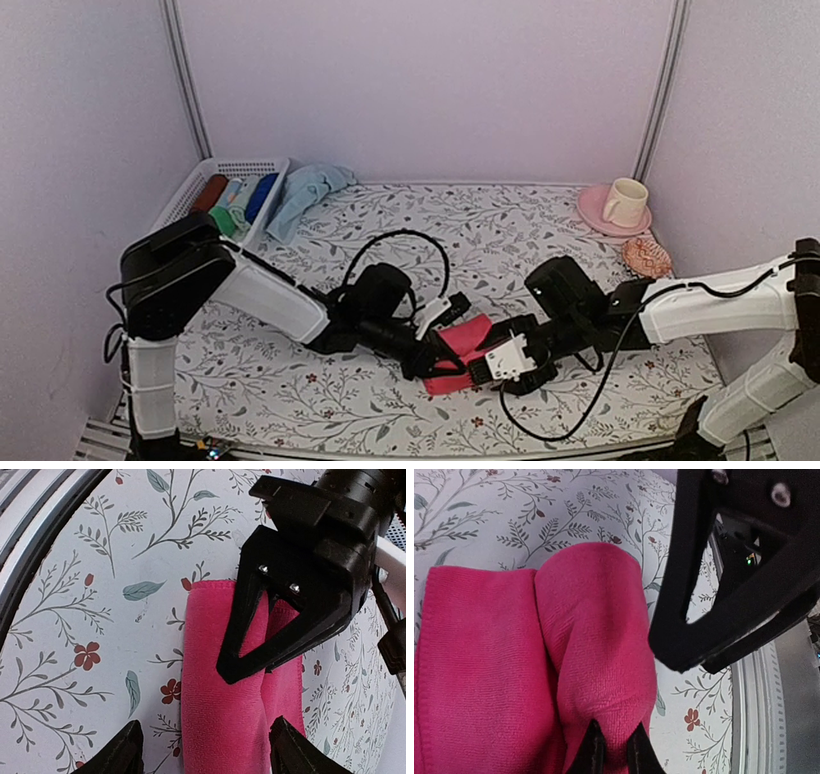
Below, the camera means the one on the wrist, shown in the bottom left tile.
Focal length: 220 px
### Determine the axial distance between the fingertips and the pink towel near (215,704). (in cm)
2.3 centimetres

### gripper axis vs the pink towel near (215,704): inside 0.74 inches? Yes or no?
yes

